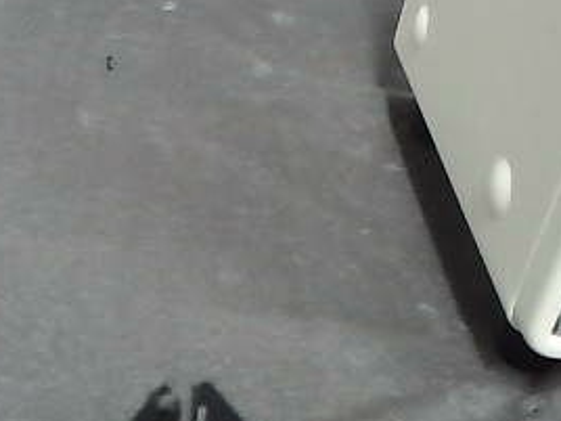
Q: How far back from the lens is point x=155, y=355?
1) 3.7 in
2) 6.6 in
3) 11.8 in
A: 3)
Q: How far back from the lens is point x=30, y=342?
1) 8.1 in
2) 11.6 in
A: 2)
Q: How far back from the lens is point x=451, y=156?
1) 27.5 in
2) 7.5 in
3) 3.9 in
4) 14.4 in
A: 4)
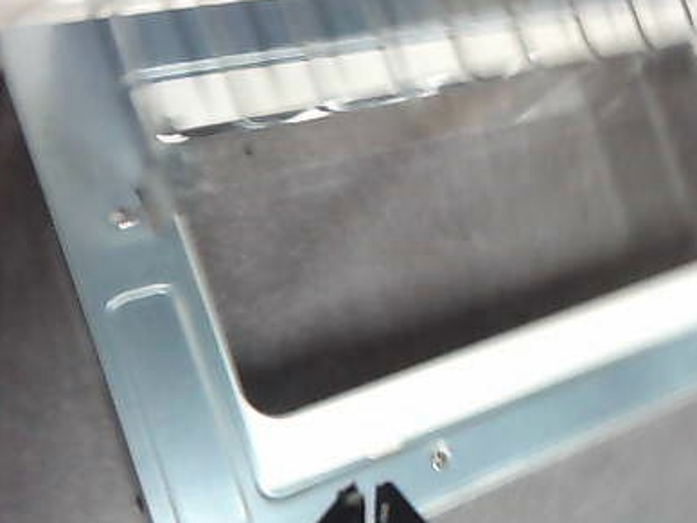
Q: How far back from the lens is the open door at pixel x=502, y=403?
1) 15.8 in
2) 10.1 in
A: 2)
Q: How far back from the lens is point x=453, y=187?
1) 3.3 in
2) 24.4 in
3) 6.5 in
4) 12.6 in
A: 4)
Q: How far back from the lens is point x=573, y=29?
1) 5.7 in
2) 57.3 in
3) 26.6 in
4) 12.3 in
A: 4)
